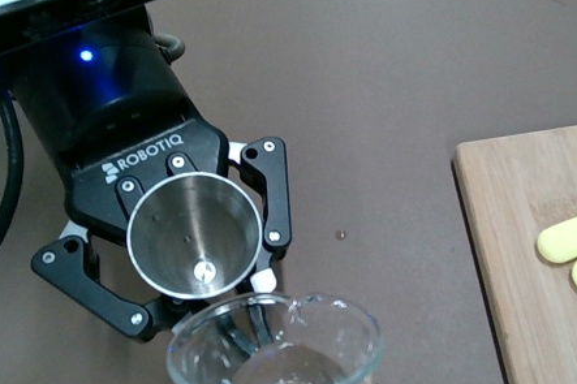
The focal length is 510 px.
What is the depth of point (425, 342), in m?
0.30
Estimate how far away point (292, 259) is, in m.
0.32
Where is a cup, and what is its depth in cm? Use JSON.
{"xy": [196, 238], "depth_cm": 18.5}
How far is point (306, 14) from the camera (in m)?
0.40
